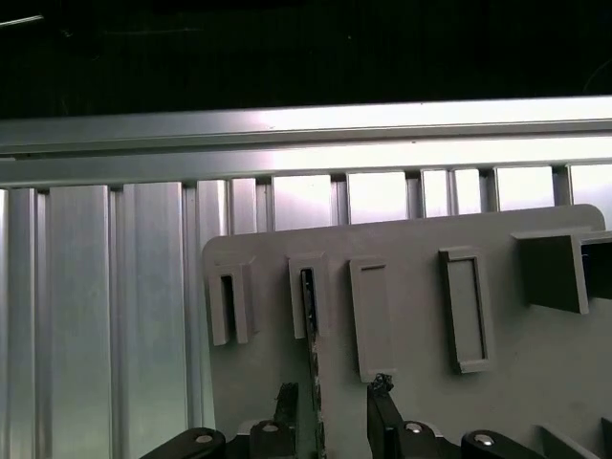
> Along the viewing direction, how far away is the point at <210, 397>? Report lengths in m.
0.193 m.
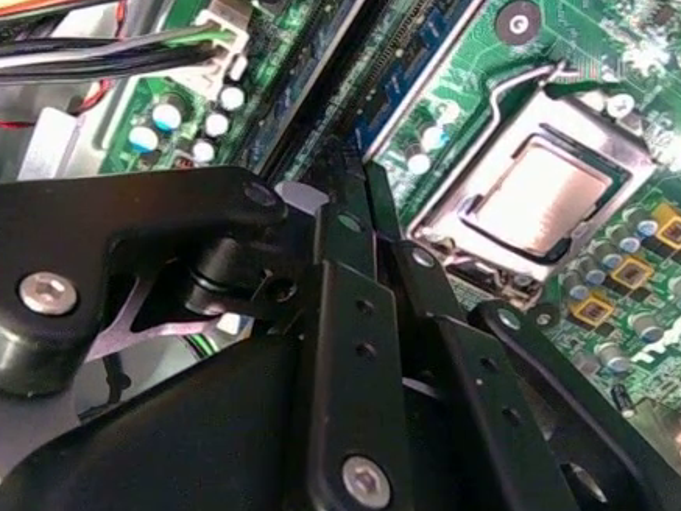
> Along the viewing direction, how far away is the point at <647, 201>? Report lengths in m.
0.193 m.
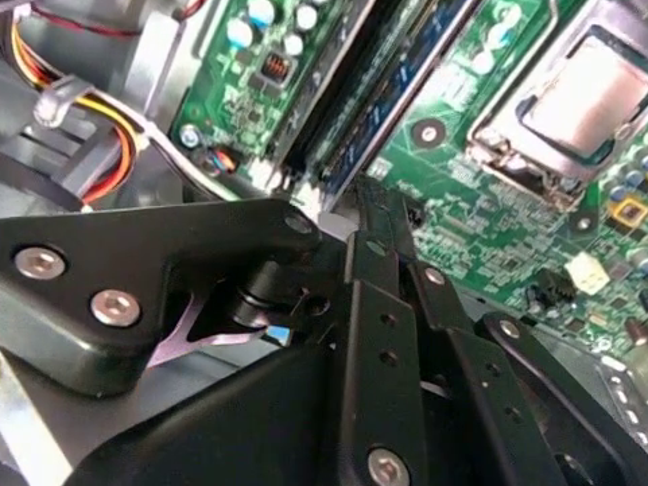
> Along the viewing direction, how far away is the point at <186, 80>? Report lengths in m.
0.191 m.
